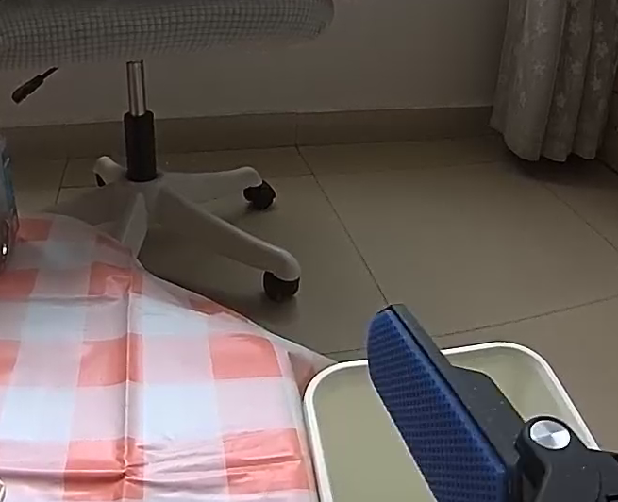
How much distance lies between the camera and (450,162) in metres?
1.492

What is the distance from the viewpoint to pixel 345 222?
3.984ft

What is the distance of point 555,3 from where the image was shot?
121.9 cm

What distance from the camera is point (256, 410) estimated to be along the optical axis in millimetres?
438

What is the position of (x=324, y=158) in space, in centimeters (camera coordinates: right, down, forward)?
(4.0, -22.9, 147.0)

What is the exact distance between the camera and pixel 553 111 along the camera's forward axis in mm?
1380

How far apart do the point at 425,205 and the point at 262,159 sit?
0.430 m

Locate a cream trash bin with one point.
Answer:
(417, 490)

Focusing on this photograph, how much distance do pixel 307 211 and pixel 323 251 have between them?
0.151 metres

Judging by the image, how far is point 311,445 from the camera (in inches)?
16.27

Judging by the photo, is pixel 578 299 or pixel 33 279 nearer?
pixel 33 279

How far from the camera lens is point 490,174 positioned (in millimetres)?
1455

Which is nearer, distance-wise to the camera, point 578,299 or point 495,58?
point 578,299

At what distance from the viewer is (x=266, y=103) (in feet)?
4.795

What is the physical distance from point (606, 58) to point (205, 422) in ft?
4.546

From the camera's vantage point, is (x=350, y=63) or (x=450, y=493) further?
(x=350, y=63)

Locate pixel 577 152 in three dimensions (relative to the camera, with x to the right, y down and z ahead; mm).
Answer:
(751, -226, 1459)

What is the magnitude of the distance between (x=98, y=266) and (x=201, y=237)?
388mm
